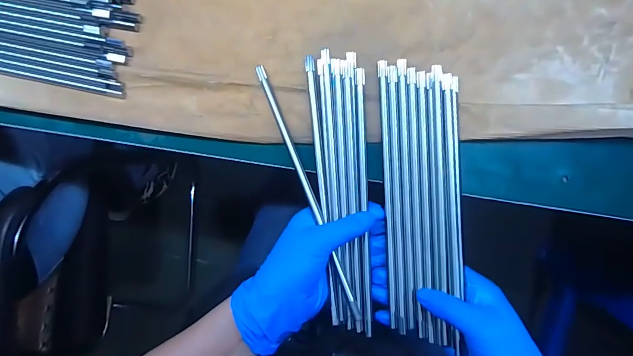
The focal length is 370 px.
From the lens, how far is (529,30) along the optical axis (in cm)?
30.6

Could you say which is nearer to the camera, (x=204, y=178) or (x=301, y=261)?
(x=301, y=261)

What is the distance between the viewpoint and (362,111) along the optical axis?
32.0 centimetres

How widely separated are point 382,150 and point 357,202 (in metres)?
0.051

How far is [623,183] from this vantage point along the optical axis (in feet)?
1.041

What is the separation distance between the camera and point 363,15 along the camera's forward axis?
32.2 cm

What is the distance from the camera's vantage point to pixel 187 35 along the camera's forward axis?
337 millimetres

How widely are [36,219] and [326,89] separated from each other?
0.545m

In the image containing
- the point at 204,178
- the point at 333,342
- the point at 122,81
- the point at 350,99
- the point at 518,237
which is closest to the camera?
the point at 350,99

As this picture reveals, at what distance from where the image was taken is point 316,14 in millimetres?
329

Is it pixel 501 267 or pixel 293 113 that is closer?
pixel 293 113

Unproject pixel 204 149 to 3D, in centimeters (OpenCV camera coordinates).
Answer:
(-10.5, -2.7, 34.4)

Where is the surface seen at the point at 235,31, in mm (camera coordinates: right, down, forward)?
(-74, -134, 335)

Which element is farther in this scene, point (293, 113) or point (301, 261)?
point (293, 113)

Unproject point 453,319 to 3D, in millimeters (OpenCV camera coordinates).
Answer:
(109, 113, 292)

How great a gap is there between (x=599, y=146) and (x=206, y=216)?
1.023 meters

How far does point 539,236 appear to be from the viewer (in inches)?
36.32

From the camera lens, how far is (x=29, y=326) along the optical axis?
0.697 meters

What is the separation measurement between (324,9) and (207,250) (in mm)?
971

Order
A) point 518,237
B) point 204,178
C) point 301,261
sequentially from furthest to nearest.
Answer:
point 204,178
point 518,237
point 301,261

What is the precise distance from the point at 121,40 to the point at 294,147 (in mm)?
195

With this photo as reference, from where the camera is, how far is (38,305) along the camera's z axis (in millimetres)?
705

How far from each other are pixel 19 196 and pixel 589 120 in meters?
0.709
